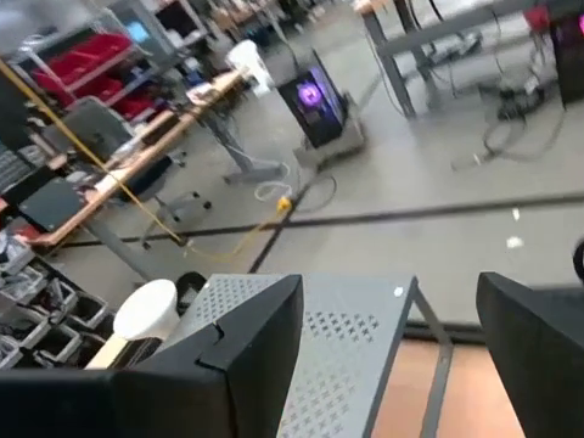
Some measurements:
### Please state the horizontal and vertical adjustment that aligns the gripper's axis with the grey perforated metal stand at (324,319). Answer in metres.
Go 0.039 m left and 0.183 m down.

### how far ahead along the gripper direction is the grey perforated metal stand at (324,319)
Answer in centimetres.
Around 25.0 cm forward.

